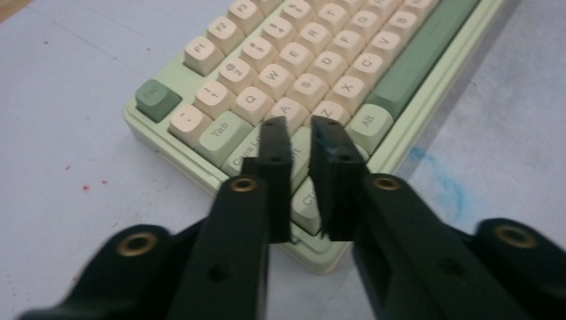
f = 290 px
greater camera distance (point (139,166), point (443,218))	Point (139,166)
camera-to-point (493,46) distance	0.182 m
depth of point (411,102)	0.147 m
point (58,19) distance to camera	0.269 m
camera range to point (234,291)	0.049 m
